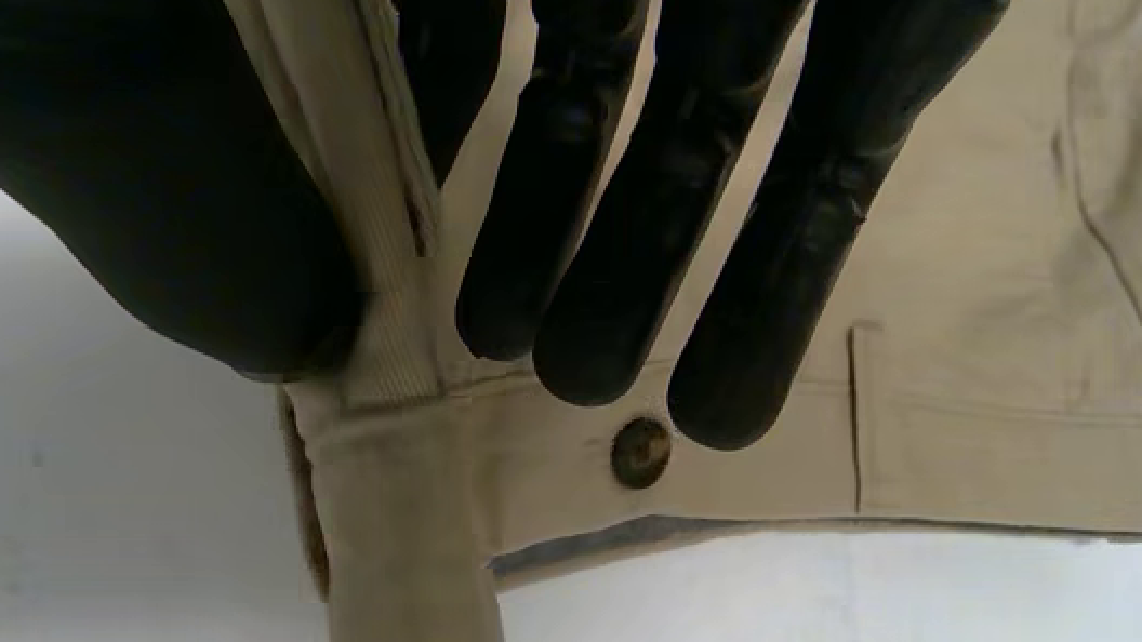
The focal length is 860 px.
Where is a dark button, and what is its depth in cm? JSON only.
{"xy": [641, 450], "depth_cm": 22.5}
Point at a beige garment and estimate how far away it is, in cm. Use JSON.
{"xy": [978, 388], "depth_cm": 27.9}
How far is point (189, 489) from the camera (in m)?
0.19
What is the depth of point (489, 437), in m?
0.21
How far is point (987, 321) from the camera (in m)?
0.28
